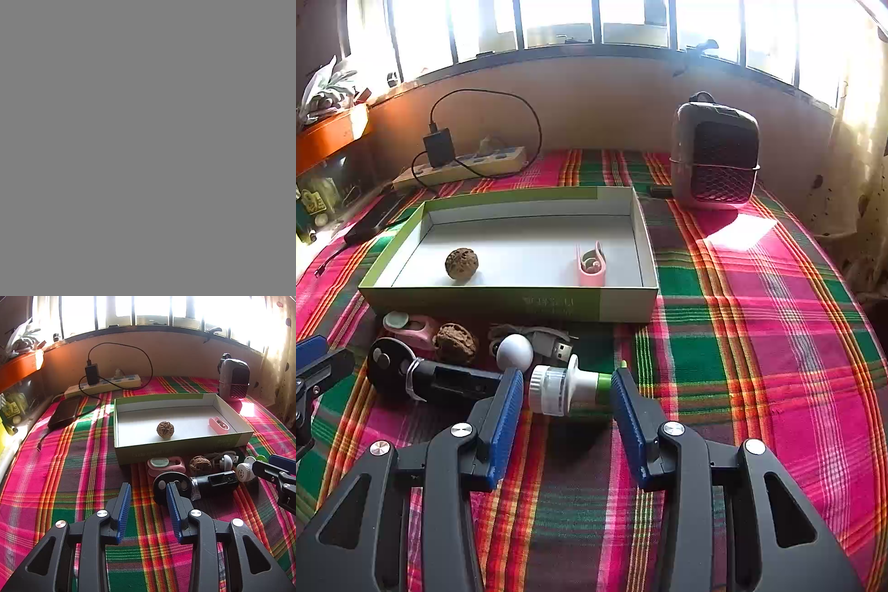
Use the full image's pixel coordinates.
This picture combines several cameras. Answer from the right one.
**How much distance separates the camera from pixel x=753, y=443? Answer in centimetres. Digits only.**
6.7

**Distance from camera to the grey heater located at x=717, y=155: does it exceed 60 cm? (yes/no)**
No.

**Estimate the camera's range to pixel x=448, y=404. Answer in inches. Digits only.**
5.4

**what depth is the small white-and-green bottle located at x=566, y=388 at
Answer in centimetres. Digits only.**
13.3

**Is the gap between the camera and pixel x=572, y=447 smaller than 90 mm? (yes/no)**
No.

